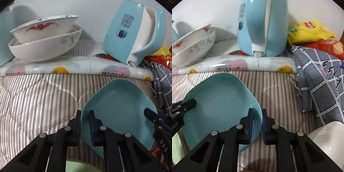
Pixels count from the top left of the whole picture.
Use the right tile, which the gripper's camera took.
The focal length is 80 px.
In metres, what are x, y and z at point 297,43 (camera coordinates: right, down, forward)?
(0.121, -0.133, 0.203)

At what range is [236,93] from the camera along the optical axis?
0.149 m

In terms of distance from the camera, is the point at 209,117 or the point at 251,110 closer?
the point at 251,110

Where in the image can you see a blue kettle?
(262, 28)

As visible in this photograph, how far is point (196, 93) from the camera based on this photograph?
13.3 cm

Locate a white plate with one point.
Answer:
[331, 139]

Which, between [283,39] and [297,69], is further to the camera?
[283,39]

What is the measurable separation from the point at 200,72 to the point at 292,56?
250 millimetres

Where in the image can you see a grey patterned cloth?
(328, 82)

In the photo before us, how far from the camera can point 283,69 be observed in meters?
0.171

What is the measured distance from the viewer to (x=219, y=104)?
0.140 metres

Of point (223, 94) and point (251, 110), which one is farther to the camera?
point (223, 94)

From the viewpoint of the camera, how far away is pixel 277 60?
0.168 meters

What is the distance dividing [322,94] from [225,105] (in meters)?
0.170

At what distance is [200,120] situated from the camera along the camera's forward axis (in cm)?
12.3

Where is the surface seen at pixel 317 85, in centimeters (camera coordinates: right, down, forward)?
(9.7, -0.2, 10.8)

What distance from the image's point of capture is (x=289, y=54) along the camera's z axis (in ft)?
0.696

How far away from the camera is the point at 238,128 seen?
0.233 ft

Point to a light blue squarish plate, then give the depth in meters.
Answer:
[218, 106], 0.139 meters

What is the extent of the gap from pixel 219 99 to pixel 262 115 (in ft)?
0.308

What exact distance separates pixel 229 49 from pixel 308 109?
0.927ft
